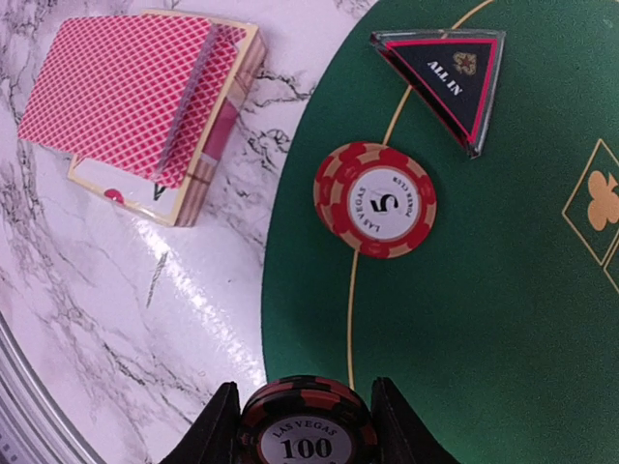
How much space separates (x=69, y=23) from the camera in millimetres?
112

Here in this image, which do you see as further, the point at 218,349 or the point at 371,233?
the point at 218,349

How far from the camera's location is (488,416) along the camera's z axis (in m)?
0.13

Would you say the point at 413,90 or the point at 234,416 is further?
the point at 413,90

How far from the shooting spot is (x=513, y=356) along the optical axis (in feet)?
0.43

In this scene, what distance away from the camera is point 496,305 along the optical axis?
132mm

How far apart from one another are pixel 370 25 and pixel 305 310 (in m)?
0.13

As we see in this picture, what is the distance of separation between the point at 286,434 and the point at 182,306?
8.5 centimetres

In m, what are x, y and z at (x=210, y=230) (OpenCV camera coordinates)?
(-0.040, 0.000, 0.142)

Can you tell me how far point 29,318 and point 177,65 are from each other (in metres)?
0.17

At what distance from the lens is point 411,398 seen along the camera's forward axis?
13.5 cm

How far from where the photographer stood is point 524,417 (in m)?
0.13

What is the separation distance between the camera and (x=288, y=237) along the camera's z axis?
0.14 metres

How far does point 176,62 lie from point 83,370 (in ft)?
0.55

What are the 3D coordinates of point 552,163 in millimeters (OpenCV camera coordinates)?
(123, -32, 129)

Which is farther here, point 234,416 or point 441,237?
point 441,237

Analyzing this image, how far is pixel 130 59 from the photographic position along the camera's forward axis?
0.11 m
